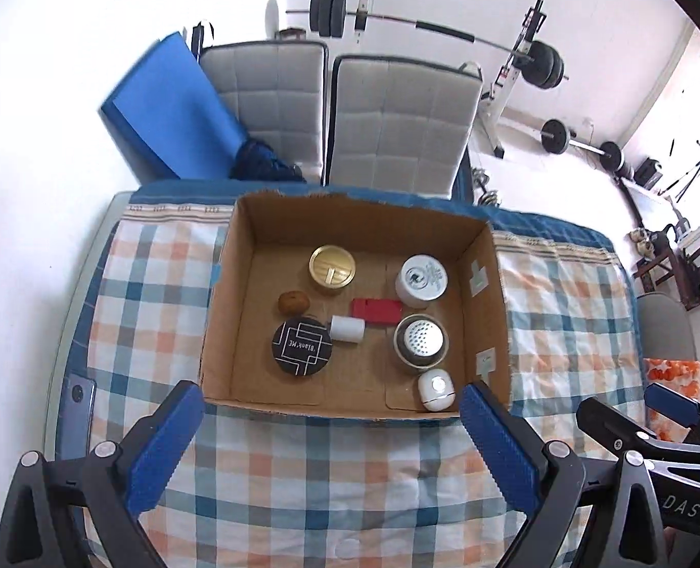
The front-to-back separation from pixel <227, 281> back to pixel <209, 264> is 9.1 centimeters.
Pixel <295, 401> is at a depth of 37.2 centimeters.
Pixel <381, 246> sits 46.7 centimeters from the camera.
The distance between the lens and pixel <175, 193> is 49.2 centimeters.
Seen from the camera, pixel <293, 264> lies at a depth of 45.4 centimeters.
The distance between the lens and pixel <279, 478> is 33.1 centimeters.
